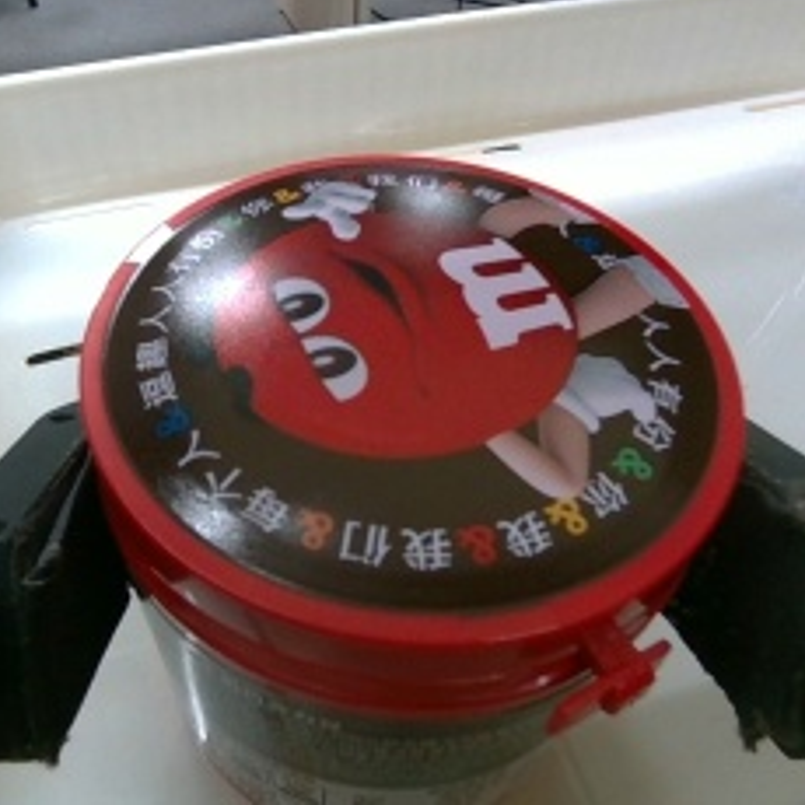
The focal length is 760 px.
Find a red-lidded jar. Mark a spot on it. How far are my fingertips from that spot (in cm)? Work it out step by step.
Where the fingertips would meet: at (383, 435), depth ≈ 11.4 cm
Red-lidded jar: at (414, 393), depth ≈ 6.9 cm
Forward = object depth - fingertip depth = 6.9 - 11.4 = -4.5 cm
Right of the fingertips ≈ -0.1 cm
Down from the fingertips ≈ -0.7 cm
Total distance = √(forward² + right² + down²) = √((-4.5)² + (-0.1)² + (-0.7)²) = 4.6 cm
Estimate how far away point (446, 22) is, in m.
0.218
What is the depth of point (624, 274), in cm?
8.0
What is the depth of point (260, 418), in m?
0.067
